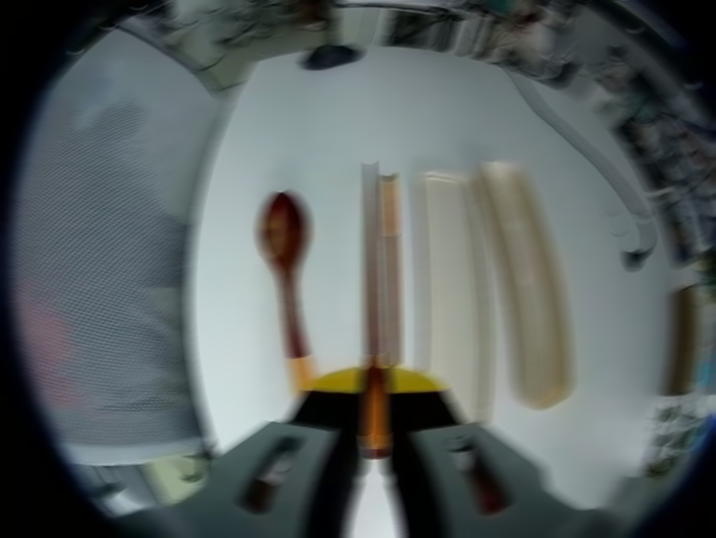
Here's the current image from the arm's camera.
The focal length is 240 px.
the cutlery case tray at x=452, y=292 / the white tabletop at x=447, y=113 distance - 9.6in
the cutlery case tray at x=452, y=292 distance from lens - 7.1in
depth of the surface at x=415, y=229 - 7.8in
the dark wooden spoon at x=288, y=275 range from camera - 6.7in
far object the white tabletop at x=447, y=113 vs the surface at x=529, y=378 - the white tabletop at x=447, y=113
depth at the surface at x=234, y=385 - 5.8in
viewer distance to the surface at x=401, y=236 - 7.7in
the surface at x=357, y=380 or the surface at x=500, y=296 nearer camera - the surface at x=357, y=380
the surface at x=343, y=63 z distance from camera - 11.7in
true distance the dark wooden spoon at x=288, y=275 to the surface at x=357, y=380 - 4.2in
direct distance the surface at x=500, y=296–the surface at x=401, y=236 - 4.0in
